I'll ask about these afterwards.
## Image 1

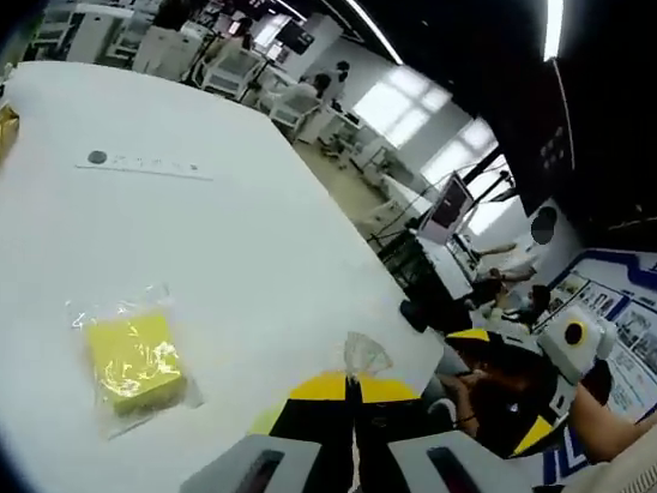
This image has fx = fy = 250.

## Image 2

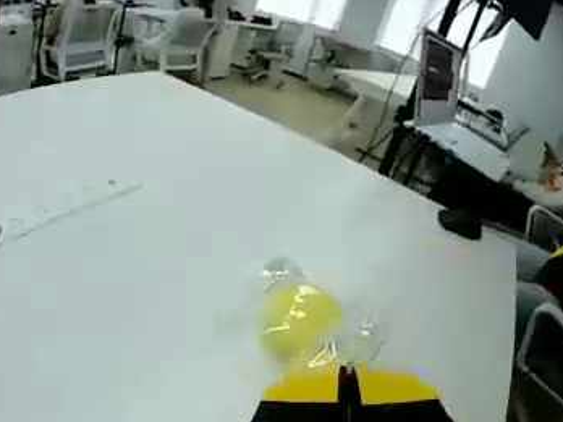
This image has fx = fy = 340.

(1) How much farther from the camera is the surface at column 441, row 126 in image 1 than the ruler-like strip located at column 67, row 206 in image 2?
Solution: 381.8cm
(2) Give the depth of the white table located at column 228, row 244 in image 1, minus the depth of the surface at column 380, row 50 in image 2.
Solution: -382.7cm
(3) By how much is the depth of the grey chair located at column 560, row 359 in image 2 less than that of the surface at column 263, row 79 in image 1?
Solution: 235.4cm
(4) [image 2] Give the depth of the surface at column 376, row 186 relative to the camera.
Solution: 67.6cm
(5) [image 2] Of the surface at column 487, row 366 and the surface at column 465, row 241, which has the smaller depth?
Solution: the surface at column 487, row 366
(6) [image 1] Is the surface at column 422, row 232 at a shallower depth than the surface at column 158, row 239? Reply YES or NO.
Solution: NO
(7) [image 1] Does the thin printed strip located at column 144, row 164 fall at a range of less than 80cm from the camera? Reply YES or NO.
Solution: YES
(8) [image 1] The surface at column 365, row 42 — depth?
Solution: 474.2cm
